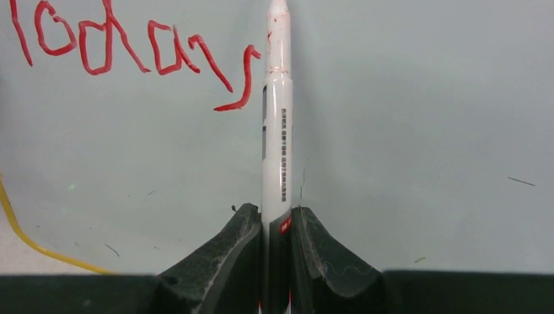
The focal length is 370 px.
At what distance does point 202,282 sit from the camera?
71 millimetres

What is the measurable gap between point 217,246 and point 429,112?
3.88 inches

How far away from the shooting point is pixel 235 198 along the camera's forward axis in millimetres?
194

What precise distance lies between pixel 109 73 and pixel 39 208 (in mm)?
131

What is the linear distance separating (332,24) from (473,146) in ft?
0.247

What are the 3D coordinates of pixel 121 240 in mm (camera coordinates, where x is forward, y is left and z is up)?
(241, 103, -55)

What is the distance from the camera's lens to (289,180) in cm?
12.1

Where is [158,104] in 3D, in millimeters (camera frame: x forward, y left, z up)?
(172, 55, 24)

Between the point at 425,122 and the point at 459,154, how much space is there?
2.1cm

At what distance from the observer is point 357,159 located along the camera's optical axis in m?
0.163

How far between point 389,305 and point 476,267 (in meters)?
0.184

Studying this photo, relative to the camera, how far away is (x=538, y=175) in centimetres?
14.8

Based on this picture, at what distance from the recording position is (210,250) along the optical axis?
92 mm

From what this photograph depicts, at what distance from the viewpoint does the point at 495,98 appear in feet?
0.442

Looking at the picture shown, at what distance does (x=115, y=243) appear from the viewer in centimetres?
24.4

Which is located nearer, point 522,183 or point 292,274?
point 292,274

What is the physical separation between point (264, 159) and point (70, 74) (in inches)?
4.51

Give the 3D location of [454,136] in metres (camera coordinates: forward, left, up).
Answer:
(0.147, -0.072, 0.008)

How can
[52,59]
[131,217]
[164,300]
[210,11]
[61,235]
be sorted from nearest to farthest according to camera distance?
1. [164,300]
2. [210,11]
3. [52,59]
4. [131,217]
5. [61,235]

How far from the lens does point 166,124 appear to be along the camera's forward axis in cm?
17.7

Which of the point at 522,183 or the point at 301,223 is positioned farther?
the point at 522,183

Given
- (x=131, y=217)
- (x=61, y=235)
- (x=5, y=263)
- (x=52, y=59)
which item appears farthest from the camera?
(x=5, y=263)

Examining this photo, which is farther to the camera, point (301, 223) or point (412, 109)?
point (412, 109)
